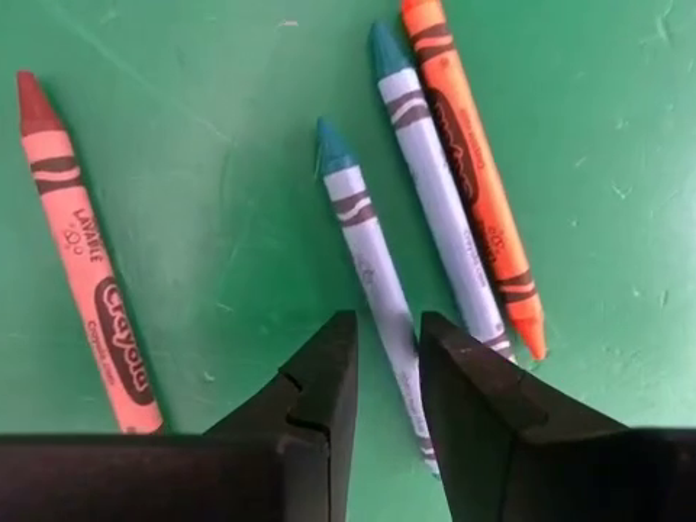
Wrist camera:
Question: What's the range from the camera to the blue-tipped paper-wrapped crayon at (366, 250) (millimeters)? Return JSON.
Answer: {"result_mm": 108}

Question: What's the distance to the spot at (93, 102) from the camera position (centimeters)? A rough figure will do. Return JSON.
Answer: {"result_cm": 10}

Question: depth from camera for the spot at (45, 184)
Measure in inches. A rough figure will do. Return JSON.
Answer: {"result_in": 4}

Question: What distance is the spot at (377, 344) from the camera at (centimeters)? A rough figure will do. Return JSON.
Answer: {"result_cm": 12}

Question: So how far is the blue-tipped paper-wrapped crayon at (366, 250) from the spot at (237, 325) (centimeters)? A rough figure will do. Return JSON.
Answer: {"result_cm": 3}

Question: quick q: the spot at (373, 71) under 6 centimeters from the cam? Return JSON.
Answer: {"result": false}

